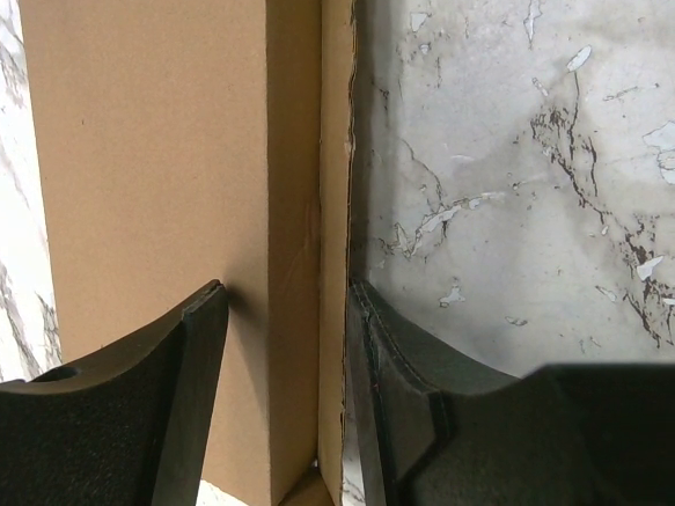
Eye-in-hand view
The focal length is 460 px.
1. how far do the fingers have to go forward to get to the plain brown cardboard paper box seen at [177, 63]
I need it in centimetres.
5.2 centimetres.
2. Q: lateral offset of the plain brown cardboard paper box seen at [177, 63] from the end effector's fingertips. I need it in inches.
1.3 inches left.
